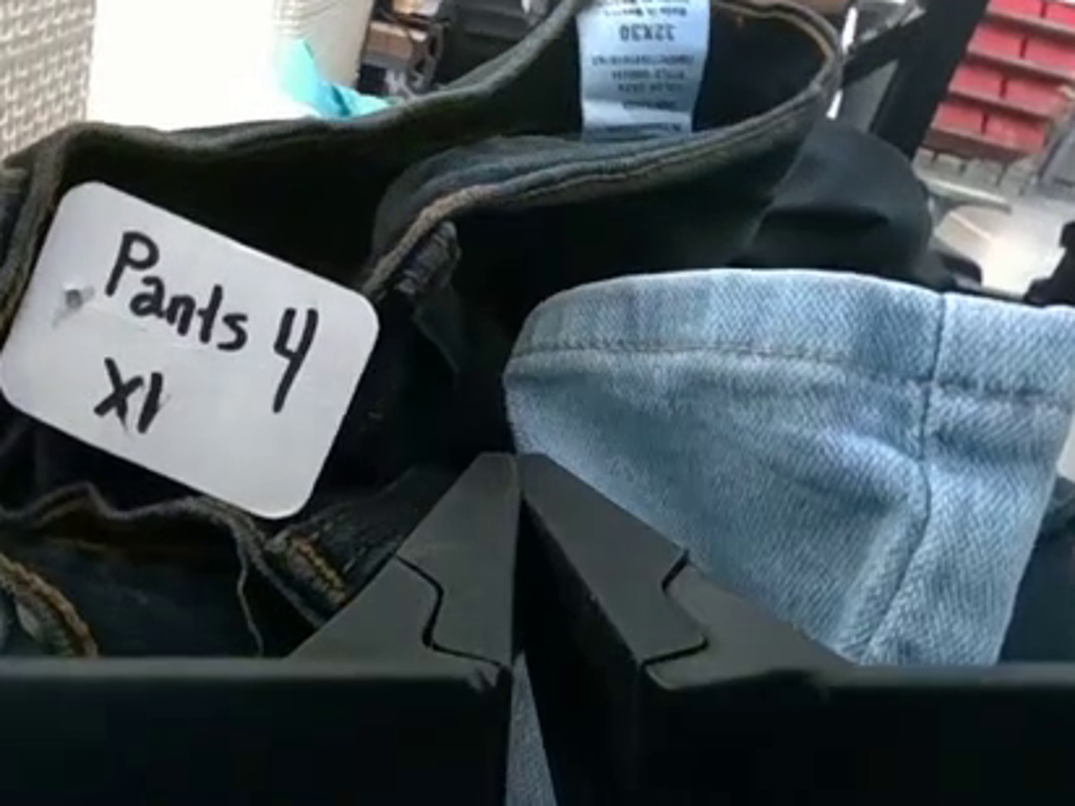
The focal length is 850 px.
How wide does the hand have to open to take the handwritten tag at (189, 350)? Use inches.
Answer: 1.4 inches
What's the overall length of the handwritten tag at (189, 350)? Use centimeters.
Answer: 5.1 centimeters
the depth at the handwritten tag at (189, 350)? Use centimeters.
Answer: 12.6 centimeters
